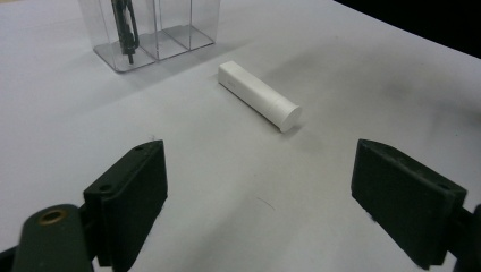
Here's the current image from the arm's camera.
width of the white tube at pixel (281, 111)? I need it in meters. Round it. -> ~0.02 m
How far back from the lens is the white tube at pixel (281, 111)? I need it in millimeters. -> ~205 mm
